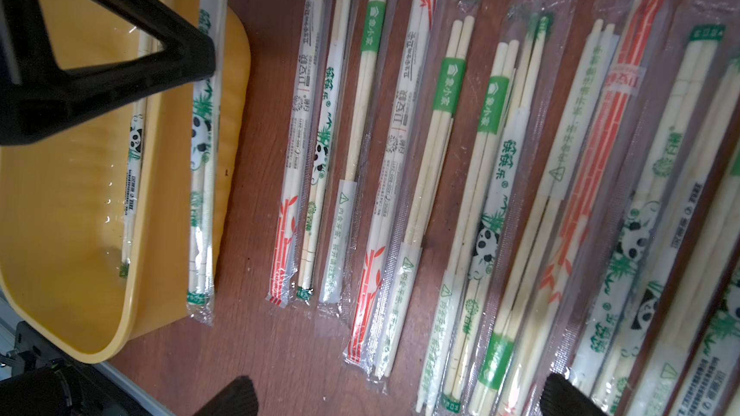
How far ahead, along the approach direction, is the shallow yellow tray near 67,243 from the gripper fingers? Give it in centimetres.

roughly 14.9 cm

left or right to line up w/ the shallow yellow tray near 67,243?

left

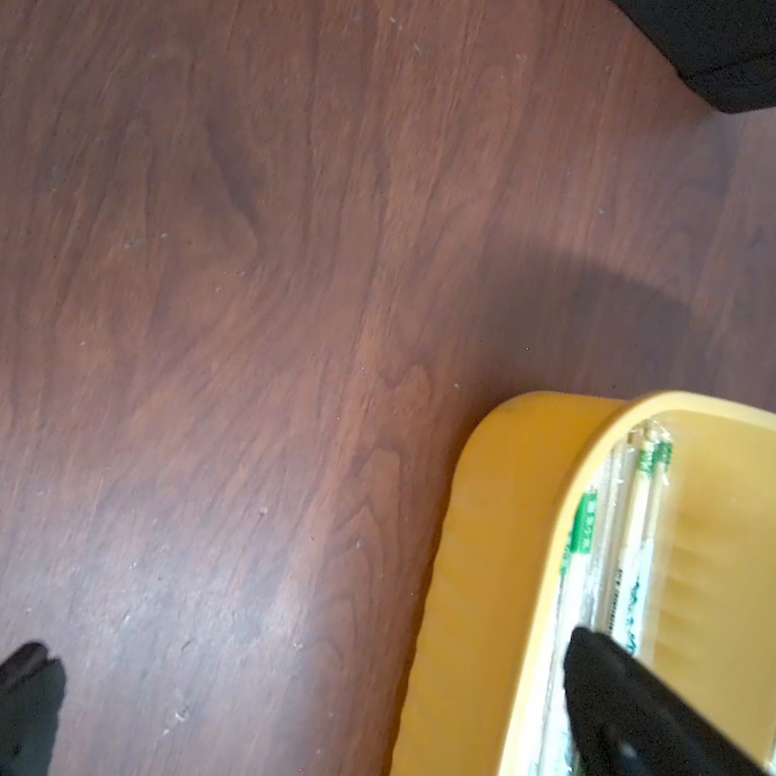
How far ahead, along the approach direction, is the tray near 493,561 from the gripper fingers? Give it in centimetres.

roughly 7.4 cm

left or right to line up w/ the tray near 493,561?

right

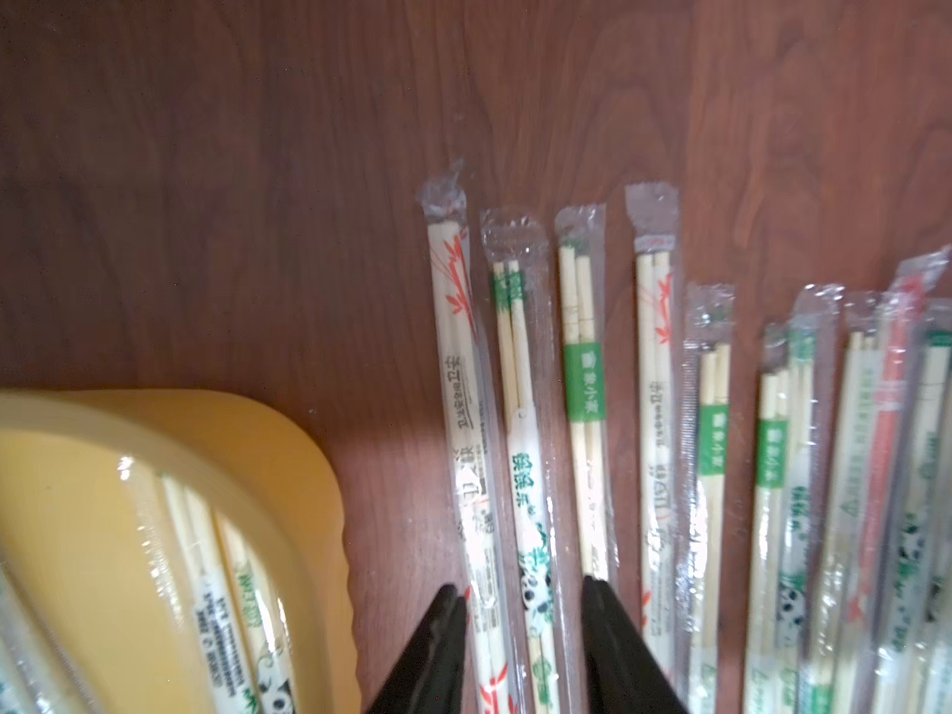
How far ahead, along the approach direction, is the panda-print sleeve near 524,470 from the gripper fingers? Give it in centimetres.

roughly 5.6 cm

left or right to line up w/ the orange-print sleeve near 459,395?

left

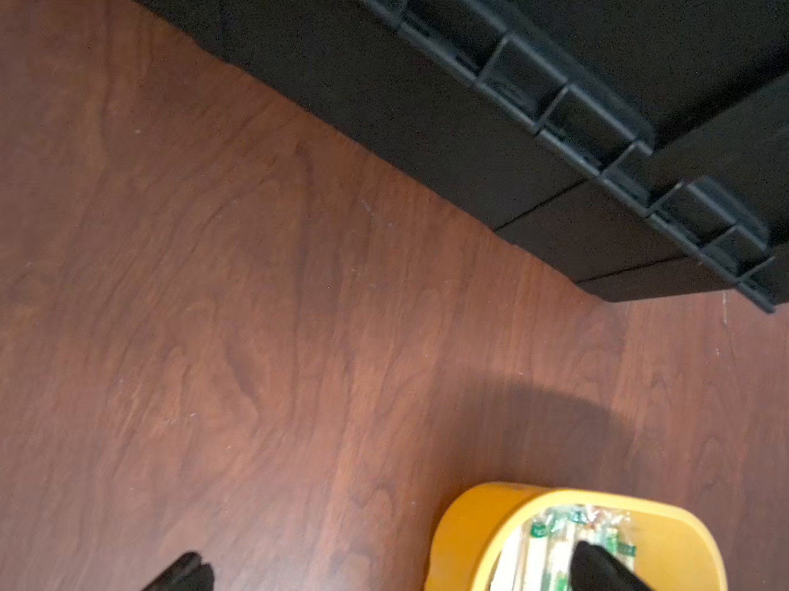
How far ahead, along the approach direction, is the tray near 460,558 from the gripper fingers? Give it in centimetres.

roughly 6.0 cm

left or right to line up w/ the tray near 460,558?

right

